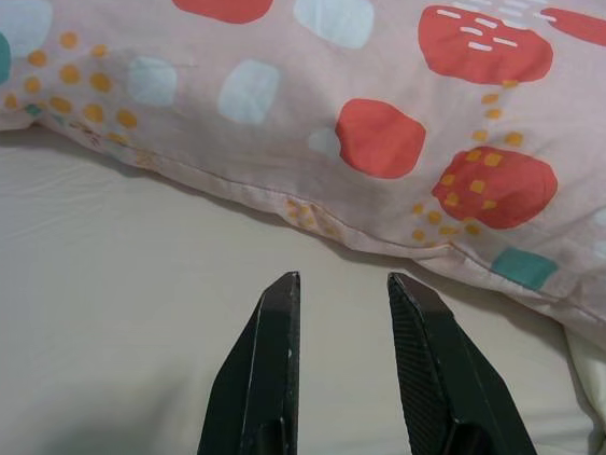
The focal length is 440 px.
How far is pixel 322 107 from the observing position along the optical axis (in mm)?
280

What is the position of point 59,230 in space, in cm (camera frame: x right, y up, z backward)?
(-19.5, -0.2, -34.7)

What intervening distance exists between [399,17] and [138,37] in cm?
18.2

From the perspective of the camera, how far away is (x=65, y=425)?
276 millimetres

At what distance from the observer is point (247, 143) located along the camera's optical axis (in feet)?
0.99

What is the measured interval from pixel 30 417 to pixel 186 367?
100 millimetres

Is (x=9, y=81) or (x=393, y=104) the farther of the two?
(x=9, y=81)

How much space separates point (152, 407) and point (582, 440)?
1.024 ft

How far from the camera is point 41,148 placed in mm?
386

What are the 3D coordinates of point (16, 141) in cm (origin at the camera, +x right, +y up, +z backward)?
(-25.8, 7.7, -39.0)

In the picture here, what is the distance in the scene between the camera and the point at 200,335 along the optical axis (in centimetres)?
31.2

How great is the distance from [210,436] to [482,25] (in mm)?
329

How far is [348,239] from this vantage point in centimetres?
32.6

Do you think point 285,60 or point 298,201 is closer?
point 285,60

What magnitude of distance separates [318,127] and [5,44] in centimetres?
24.0

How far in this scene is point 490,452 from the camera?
0.06 metres

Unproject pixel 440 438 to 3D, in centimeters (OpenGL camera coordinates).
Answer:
(2.2, -3.4, -6.9)

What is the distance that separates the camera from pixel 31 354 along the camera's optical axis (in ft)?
0.97

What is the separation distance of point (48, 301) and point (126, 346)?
7.0 cm

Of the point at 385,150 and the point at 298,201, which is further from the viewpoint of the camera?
the point at 298,201

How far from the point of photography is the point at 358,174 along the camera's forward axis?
28.6 cm
